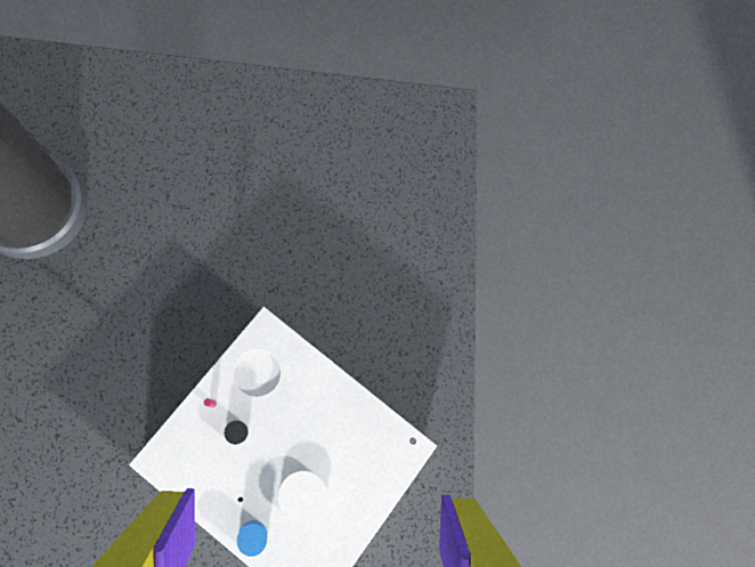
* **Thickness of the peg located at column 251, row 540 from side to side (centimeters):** 2.1 cm
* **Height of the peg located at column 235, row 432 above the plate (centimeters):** 1.1 cm
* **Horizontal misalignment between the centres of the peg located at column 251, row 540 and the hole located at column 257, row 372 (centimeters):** 11.3 cm
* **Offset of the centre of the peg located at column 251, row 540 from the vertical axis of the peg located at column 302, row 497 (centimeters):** 4.3 cm
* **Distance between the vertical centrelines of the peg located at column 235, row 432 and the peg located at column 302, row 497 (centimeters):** 6.5 cm
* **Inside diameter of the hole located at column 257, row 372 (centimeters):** 3.5 cm
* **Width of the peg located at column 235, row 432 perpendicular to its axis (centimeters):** 1.7 cm
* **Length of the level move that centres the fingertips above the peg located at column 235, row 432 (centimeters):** 4.1 cm
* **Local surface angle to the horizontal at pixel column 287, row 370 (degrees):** 0°
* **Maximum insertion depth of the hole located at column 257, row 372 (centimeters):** 0.4 cm
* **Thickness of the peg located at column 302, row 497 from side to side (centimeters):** 3.4 cm
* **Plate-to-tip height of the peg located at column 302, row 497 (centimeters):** 0.8 cm
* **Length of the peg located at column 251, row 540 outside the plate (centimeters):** 1.6 cm
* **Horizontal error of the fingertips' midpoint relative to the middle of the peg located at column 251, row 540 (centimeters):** 6.3 cm
